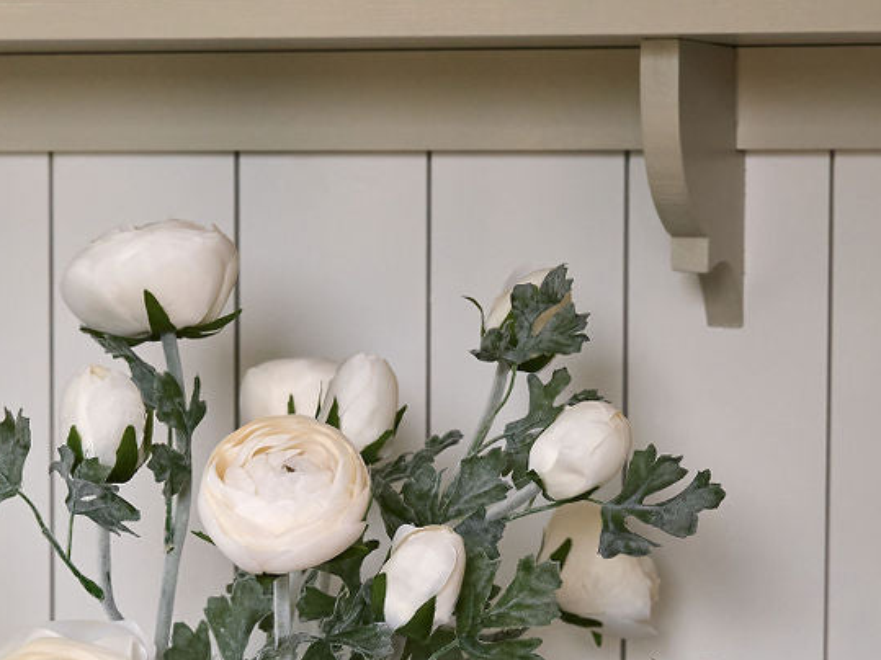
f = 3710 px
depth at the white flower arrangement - 1.6 m.
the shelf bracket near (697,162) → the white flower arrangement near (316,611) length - 0.3 m.
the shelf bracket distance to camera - 1.6 m.
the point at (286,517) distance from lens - 1.5 m.
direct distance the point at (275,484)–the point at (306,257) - 0.3 m.
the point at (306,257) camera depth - 1.8 m.
